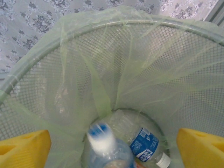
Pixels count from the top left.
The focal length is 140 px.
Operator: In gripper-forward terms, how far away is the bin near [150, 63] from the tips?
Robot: about 12.2cm
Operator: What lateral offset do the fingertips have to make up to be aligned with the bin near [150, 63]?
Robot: right 5.5cm
